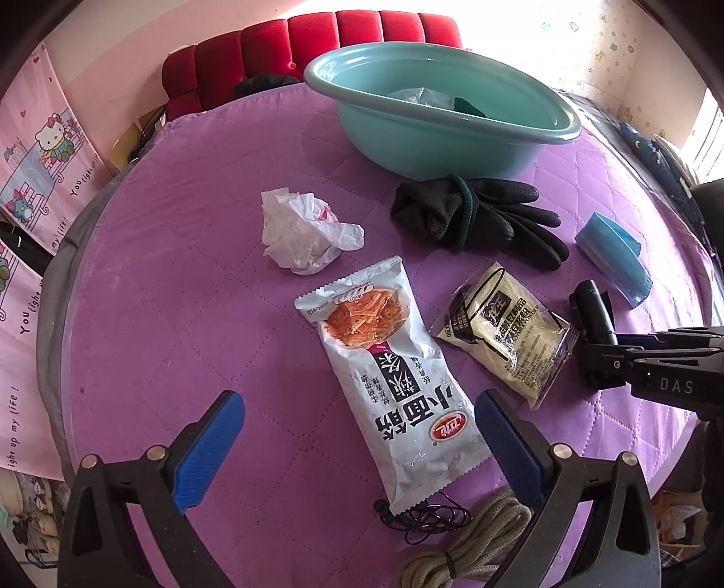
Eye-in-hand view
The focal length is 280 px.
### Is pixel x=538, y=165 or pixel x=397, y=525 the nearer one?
Pixel x=397, y=525.

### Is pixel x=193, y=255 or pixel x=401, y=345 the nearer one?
Pixel x=401, y=345.

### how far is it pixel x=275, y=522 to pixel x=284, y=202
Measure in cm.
19.1 cm.

